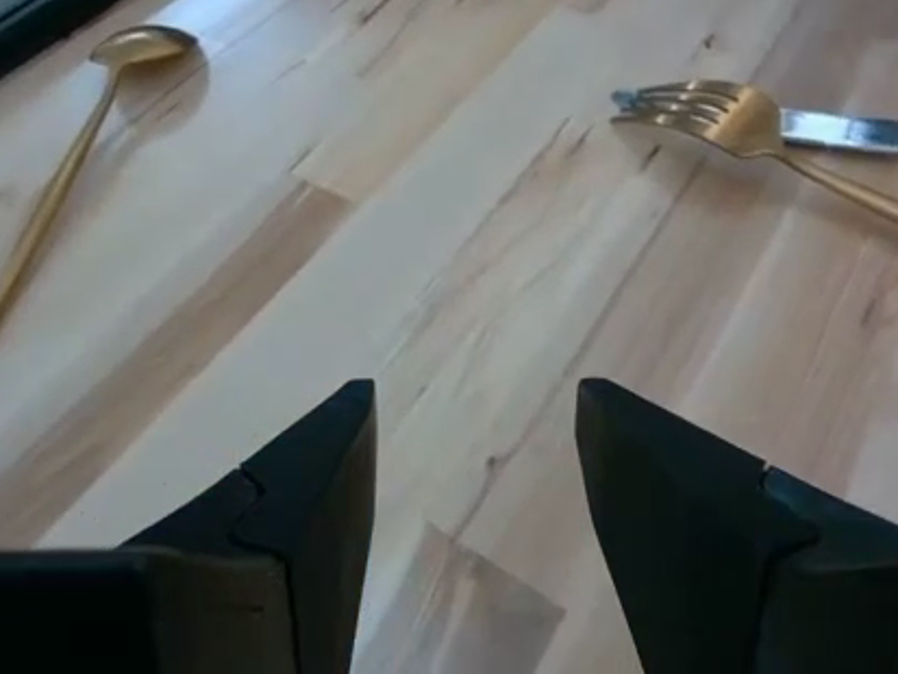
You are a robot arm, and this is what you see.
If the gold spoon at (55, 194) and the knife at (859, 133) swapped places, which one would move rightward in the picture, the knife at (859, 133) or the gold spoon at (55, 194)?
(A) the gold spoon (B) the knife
(A) the gold spoon
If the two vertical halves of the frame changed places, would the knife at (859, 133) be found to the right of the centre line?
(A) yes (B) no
(B) no
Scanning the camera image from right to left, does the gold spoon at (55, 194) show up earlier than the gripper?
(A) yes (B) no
(B) no
